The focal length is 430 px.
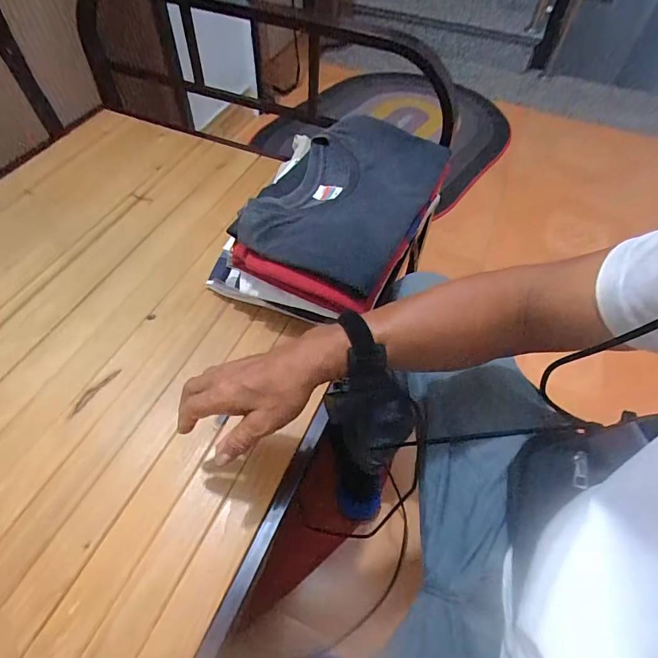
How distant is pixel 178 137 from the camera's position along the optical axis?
110.9 cm

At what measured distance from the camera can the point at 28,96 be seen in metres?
0.98

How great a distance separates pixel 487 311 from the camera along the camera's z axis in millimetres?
392

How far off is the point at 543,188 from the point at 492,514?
4.682 feet

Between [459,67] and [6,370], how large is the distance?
88.16 inches

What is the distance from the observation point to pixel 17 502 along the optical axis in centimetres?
50.8

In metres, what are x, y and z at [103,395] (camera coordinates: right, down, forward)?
(-0.313, 0.092, 0.599)

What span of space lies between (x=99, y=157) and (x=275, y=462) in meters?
0.98

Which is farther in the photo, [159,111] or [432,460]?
[159,111]

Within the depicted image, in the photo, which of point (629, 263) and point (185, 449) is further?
point (185, 449)

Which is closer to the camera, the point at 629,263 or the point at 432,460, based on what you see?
the point at 629,263

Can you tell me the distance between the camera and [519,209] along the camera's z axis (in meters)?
1.53

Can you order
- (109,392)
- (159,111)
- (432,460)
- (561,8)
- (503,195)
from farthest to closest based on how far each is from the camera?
1. (561,8)
2. (503,195)
3. (159,111)
4. (109,392)
5. (432,460)

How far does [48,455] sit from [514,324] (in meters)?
0.57

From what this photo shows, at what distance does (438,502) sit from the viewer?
19.21 inches

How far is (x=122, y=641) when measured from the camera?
1.410ft

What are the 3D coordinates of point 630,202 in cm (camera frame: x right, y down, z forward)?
(116.5, -49.0, 166.7)

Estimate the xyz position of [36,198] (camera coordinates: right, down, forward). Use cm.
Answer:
(-64.5, -28.6, 95.0)

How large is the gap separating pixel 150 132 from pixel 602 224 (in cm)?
159.1

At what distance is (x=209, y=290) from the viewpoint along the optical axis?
2.331 ft

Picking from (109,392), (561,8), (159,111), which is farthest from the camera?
(561,8)

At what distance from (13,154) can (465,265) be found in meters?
1.34

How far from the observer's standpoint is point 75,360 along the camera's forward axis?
633mm
